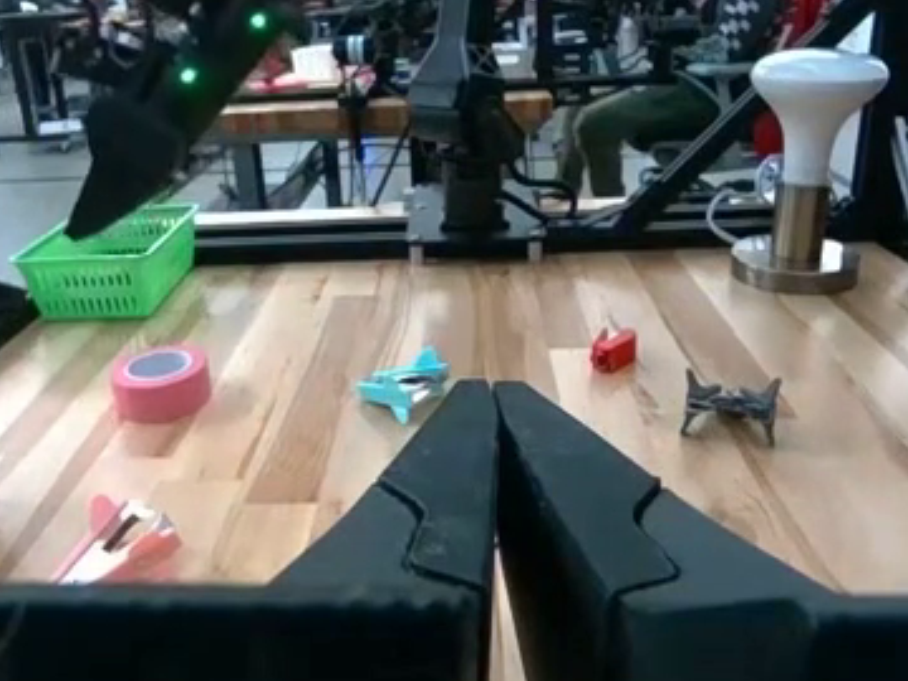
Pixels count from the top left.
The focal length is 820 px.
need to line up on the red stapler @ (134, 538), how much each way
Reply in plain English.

Correction is 0.147 m to the left and 0.189 m down.

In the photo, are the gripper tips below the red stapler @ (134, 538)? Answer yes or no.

No.

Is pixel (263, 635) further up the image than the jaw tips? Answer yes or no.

No.

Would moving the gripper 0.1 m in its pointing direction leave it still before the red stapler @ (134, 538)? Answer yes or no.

Yes

